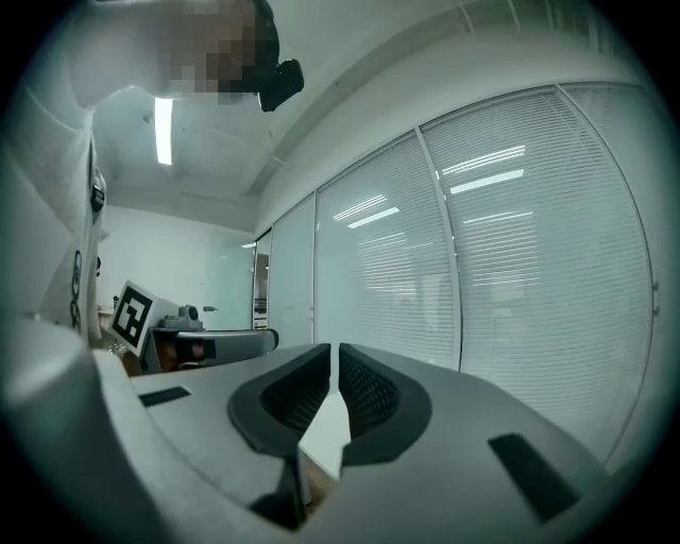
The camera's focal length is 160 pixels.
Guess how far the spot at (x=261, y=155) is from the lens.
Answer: Roughly 2.07 meters
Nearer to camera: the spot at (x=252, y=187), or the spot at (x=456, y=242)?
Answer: The spot at (x=456, y=242)
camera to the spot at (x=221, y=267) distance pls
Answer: Roughly 2.58 meters
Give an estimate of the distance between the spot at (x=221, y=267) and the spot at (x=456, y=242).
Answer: Roughly 3.37 meters
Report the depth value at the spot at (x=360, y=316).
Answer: Roughly 1.01 meters
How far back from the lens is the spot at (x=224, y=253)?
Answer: Roughly 2.65 meters
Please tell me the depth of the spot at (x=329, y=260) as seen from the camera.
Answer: Roughly 1.28 meters
